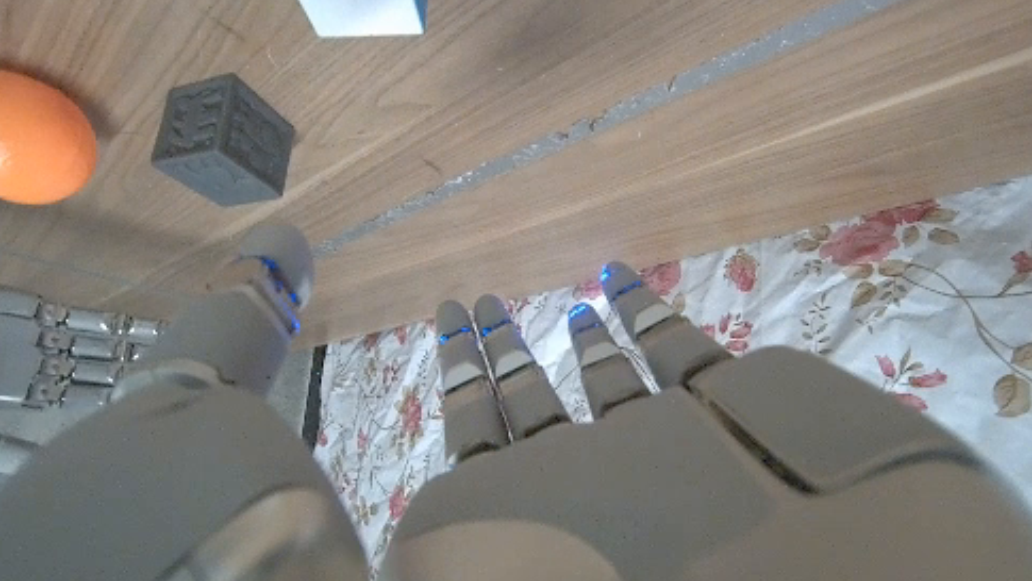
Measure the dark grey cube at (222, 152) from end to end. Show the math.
Physical size ≈ 7.6 cm
Edge pixels: (210, 198), (242, 81)
Apparent size = √((242 - 210)² + (198 - 81)²) = 121 px
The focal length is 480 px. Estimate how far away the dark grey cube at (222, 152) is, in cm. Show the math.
Depth = focal length × physical size / apparent size = 480 × 7.6 / 121 = 30.1 cm
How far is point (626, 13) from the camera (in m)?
0.26
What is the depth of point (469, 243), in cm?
52.8
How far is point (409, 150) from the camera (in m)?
0.37
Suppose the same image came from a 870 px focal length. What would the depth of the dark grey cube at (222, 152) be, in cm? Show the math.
Depth = focal length × physical size / apparent size = 870 × 7.6 / 121 = 54.6 cm
